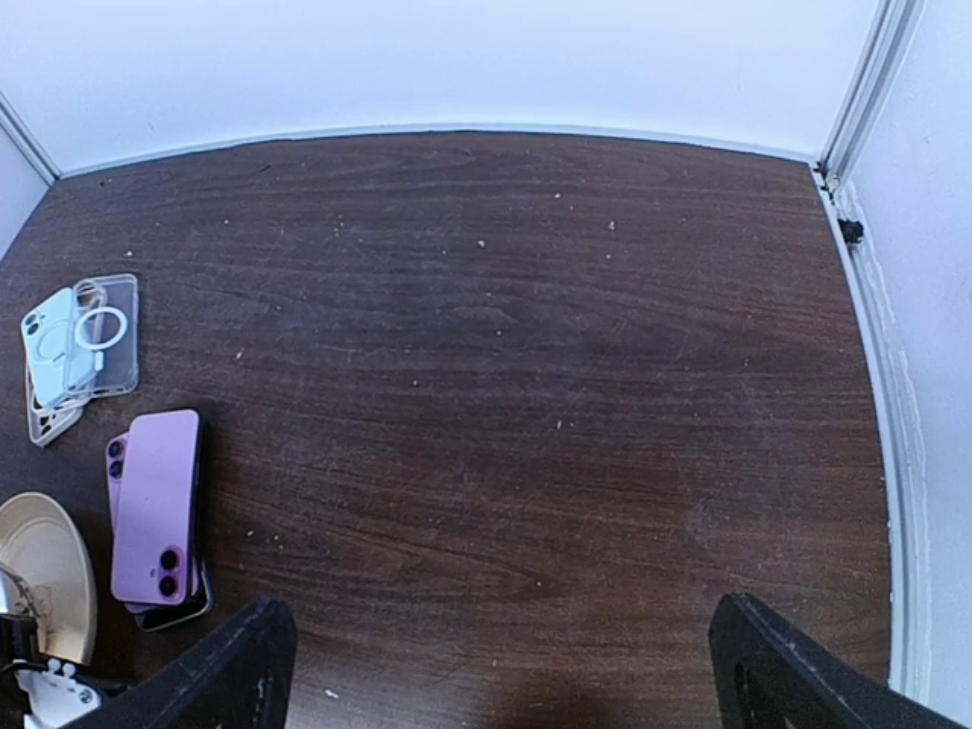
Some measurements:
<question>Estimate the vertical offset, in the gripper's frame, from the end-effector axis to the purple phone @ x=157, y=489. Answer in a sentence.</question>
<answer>For the arm to point straight at the purple phone @ x=157, y=489, its up/down shift in the gripper's frame is 12cm down.</answer>
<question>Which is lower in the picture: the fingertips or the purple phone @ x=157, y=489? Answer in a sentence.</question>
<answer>The fingertips are lower in the picture.</answer>
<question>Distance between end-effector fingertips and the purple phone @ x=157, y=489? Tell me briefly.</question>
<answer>Straight-line range from the fingertips to the purple phone @ x=157, y=489: 33cm.</answer>
